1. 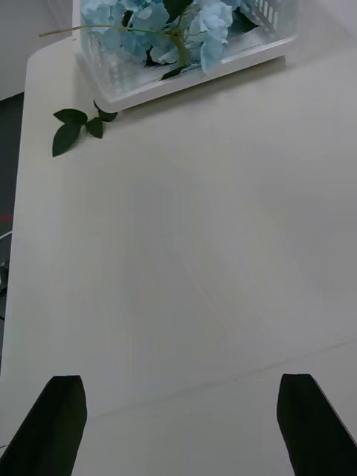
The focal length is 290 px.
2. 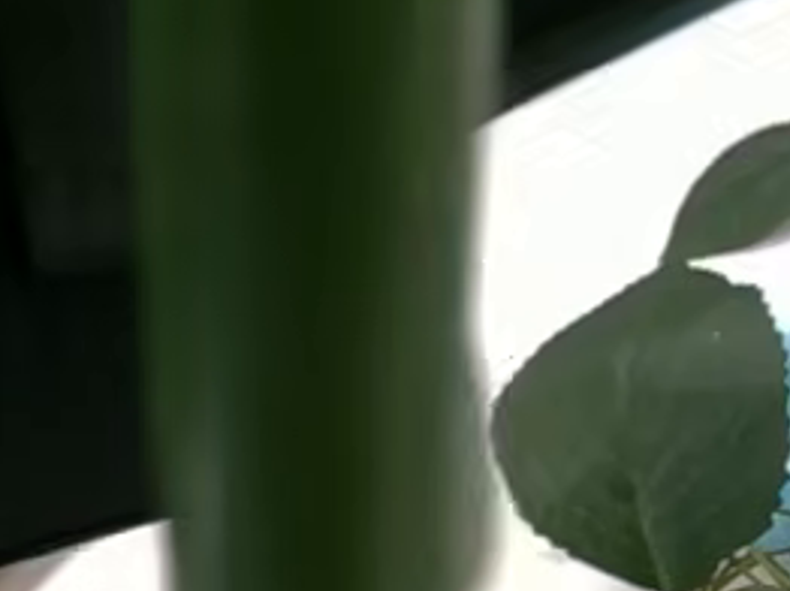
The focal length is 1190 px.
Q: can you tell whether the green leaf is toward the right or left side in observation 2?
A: right
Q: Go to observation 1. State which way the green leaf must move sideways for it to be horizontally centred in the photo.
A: right
